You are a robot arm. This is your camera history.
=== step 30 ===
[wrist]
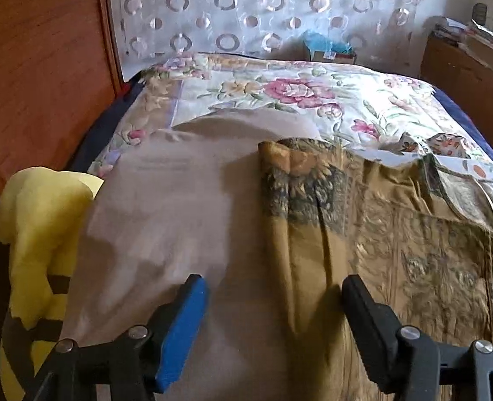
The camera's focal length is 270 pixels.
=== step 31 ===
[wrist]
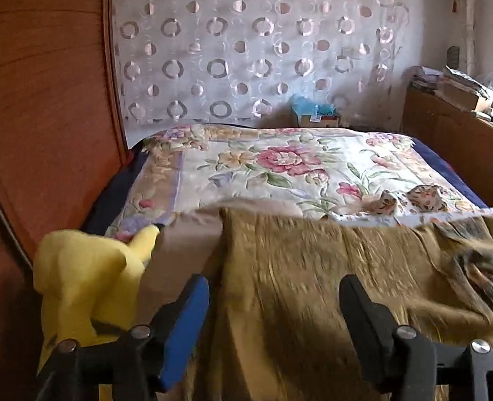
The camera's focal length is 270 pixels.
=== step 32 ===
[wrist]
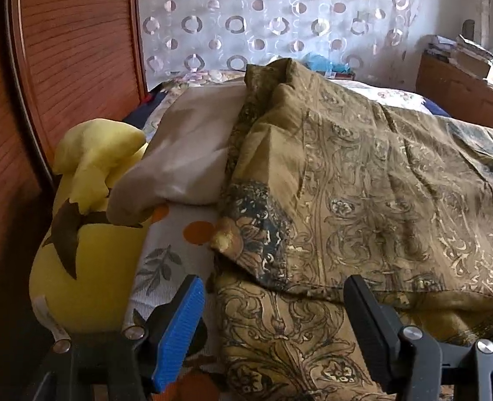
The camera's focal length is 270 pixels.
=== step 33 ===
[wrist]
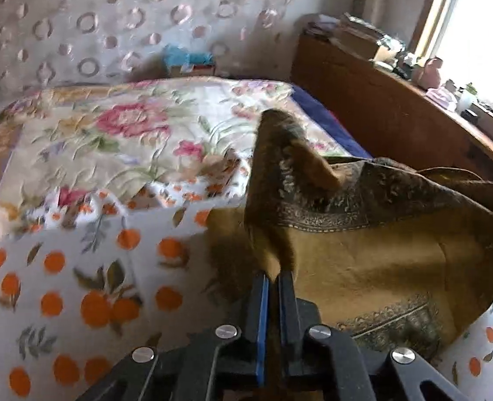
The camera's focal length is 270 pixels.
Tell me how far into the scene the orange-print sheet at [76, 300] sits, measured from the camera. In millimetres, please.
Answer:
Somewhere near 153 mm.
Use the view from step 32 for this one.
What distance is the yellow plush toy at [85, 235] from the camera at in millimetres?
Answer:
269 mm.
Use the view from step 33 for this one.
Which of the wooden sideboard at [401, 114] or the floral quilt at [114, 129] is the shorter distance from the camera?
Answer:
The floral quilt.
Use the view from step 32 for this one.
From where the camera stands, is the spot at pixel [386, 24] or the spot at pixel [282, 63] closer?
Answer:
The spot at pixel [282, 63] is the nearer one.
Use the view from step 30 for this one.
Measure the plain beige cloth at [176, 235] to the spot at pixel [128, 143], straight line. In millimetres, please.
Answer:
Somewhere around 543 mm.
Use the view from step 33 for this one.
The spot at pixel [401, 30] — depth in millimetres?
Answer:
1374 mm, roughly.
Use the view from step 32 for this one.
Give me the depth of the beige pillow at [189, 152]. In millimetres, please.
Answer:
Roughly 200 mm from the viewpoint.
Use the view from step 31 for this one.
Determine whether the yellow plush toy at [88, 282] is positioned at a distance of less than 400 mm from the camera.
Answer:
yes
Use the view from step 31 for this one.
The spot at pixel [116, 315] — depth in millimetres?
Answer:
Roughly 318 mm from the viewpoint.
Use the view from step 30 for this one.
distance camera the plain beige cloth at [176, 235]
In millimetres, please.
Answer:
About 134 mm from the camera.
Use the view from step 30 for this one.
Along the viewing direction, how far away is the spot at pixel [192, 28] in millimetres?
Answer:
About 1530 mm from the camera.
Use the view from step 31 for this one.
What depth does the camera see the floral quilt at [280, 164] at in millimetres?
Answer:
Maybe 1020 mm.
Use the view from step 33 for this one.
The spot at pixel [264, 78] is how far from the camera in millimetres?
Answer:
1946 mm, roughly.
